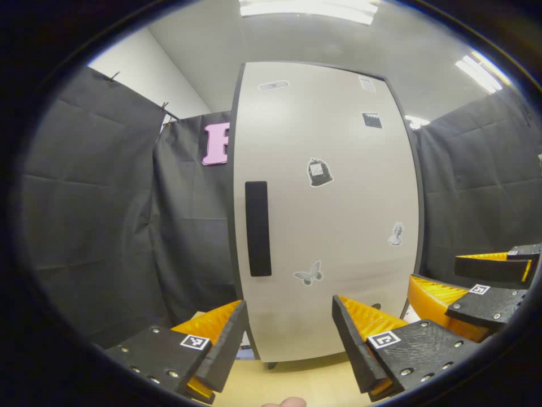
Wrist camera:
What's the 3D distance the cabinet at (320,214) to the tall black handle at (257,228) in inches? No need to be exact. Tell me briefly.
Best guess: 4 inches.
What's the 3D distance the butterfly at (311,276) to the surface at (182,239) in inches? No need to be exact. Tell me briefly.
Best guess: 32 inches.
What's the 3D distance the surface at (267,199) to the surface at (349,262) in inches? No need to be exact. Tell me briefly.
Best guess: 8 inches.
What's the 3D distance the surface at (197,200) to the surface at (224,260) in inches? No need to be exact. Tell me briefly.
Best guess: 16 inches.
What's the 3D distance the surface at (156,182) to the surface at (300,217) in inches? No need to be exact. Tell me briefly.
Best guess: 39 inches.
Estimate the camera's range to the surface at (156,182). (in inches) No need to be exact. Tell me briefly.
It's roughly 36 inches from the lens.
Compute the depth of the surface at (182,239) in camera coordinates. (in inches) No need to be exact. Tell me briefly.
I'd say 35 inches.
